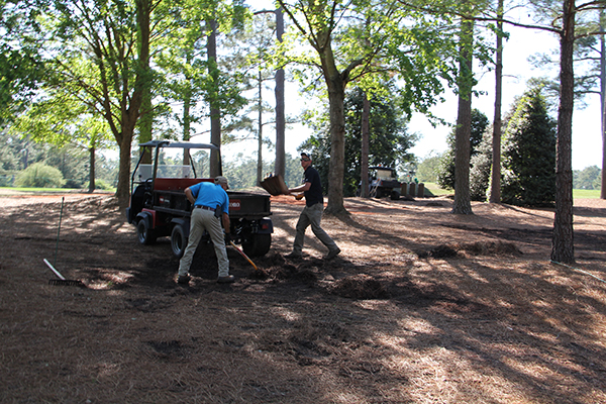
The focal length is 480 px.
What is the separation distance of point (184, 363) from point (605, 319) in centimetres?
479

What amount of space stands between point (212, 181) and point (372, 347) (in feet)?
22.0

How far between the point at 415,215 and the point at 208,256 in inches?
413

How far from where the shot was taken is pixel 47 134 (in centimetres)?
1977

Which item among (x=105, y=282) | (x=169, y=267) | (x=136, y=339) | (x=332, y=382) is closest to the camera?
(x=332, y=382)

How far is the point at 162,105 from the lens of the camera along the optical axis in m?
16.5

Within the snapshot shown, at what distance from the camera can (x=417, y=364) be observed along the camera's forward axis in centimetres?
413

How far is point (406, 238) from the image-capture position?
12.1 meters

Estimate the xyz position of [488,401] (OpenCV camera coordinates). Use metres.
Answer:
(1.37, 1.47, 3.50)

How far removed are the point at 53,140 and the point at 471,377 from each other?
21.3 meters

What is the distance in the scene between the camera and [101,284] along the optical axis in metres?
6.74

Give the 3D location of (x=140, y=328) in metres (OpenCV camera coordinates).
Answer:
(-1.63, 1.28, 4.79)

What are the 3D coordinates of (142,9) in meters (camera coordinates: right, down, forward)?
(-5.54, -6.65, 16.44)

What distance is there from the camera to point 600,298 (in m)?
6.18

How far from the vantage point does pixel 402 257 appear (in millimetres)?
9633

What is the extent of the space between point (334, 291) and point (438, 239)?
19.3 ft

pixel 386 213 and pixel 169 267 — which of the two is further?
pixel 386 213

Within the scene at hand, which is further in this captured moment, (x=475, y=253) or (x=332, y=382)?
(x=475, y=253)

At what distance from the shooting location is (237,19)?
17.5 m

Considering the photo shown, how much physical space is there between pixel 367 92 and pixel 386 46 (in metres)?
5.07

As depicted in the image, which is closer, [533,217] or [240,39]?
[533,217]

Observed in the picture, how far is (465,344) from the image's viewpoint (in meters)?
4.68

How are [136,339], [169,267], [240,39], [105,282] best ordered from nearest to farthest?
1. [136,339]
2. [105,282]
3. [169,267]
4. [240,39]
